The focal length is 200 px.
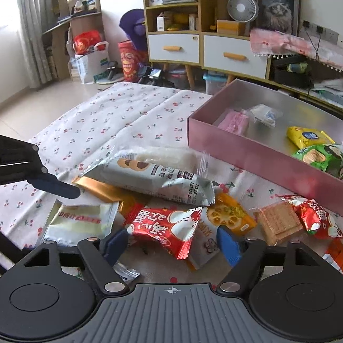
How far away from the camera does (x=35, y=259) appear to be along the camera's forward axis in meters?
0.064

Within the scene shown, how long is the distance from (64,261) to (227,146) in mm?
205

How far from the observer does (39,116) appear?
1.309 metres

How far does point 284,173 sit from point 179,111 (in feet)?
0.712

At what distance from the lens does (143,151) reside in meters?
0.236

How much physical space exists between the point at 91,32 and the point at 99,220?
1.851 metres

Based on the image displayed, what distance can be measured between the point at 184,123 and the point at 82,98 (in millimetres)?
1406

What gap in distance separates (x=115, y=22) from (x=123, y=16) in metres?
0.483

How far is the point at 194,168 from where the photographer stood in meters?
0.224

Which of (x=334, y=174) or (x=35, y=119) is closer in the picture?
(x=334, y=174)

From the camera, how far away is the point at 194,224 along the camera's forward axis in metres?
0.138

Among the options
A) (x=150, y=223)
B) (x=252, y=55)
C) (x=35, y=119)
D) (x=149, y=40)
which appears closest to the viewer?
(x=150, y=223)

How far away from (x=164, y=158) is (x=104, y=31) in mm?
2006

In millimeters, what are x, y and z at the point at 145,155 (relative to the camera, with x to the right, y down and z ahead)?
(-31, -19, 232)

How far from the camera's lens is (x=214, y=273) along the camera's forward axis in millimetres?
149

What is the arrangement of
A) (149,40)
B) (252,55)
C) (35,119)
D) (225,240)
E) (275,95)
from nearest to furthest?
(225,240) → (275,95) → (252,55) → (149,40) → (35,119)

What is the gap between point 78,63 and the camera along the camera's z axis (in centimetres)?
147.0

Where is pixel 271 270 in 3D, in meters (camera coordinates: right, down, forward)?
(0.085, 0.083, 0.136)

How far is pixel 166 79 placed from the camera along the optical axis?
1.251 m

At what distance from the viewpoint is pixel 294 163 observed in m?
0.184

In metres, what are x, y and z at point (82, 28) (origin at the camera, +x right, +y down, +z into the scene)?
(-0.858, -1.395, 1.391)

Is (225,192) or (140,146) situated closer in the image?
(225,192)

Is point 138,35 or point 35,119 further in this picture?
point 35,119
